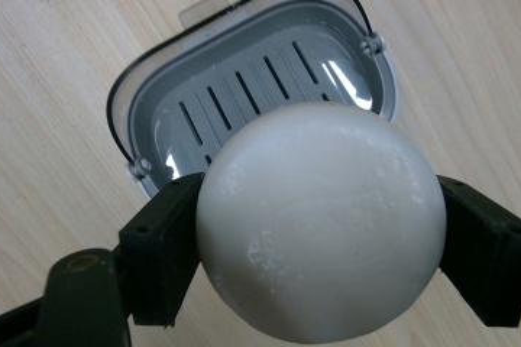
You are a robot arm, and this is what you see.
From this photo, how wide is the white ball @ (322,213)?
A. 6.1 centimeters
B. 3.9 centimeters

A.

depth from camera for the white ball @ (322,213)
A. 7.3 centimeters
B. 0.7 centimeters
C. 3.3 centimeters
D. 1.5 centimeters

A.

